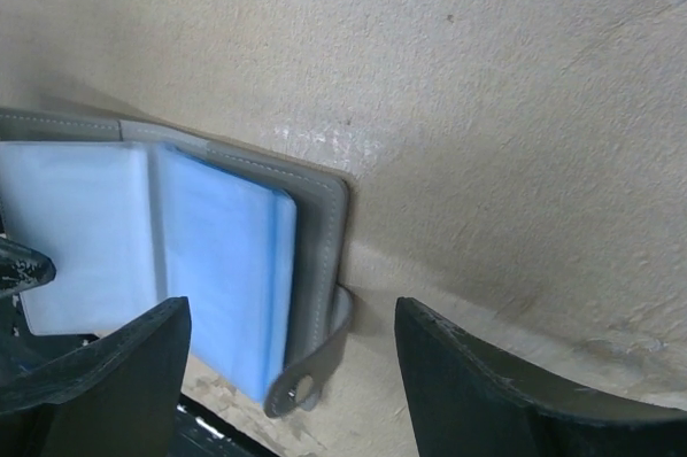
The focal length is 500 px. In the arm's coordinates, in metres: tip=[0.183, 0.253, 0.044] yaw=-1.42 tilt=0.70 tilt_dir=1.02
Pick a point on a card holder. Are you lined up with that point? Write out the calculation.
Card holder: at (318, 322)
Where the gripper would land, going straight down: (348, 266)
Offset right in the picture ≈ -0.007 m
Offset up in the picture ≈ -0.022 m
Picture right, in the arm's axes = (cos(yaw), sin(yaw)) = (cos(-1.42), sin(-1.42)) = (0.150, -0.989)
Picture up, in the arm's axes = (-sin(yaw), cos(yaw)) = (0.989, 0.150)
Move = offset right × picture right + offset up × picture up = -0.007 × (0.150, -0.989) + (-0.022) × (0.989, 0.150) = (-0.023, 0.004) m
Target = tip + move = (0.183, 0.253) + (-0.023, 0.004) = (0.160, 0.257) m
Length of the move = √((-0.023)² + 0.004²) = 0.023 m
Lined up (within 0.02 m)? 0.023 ≥ 0.02, so no
